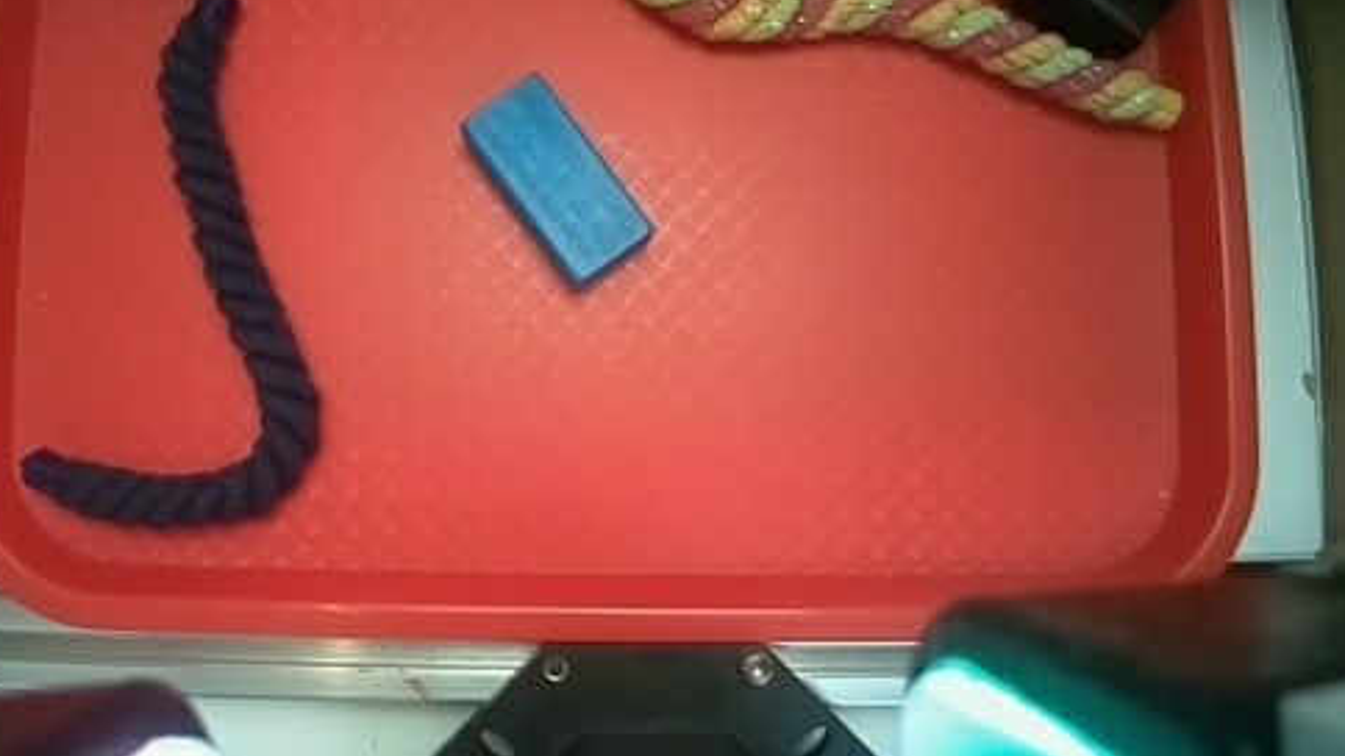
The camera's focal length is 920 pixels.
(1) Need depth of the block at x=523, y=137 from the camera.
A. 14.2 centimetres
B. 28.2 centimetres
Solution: B.
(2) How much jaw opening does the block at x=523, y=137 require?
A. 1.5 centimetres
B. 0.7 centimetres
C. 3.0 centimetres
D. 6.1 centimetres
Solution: C.
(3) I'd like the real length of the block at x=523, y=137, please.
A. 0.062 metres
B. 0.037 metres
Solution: A.
